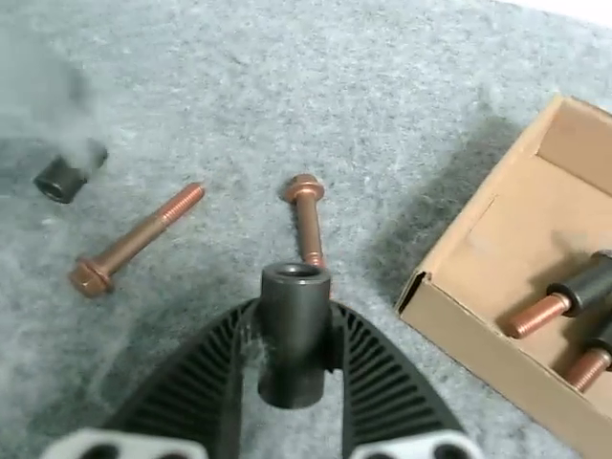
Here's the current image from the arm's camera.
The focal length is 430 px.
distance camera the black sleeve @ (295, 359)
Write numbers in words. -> one hundred fourteen millimetres
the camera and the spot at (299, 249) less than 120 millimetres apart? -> no
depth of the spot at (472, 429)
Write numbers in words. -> one hundred sixty-nine millimetres
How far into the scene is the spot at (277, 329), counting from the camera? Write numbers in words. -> one hundred fourteen millimetres
